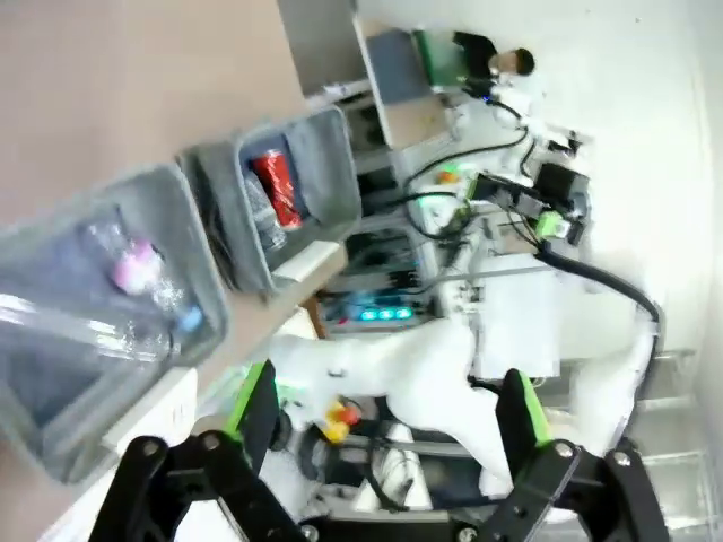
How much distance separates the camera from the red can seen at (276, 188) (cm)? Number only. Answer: 60
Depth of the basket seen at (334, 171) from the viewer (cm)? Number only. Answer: 72
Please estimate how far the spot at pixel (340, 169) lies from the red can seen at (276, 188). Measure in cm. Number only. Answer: 16
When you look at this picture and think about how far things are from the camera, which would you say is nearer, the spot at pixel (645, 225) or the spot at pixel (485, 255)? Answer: spot at pixel (485, 255)
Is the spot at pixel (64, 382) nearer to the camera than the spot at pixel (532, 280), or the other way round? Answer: spot at pixel (64, 382)
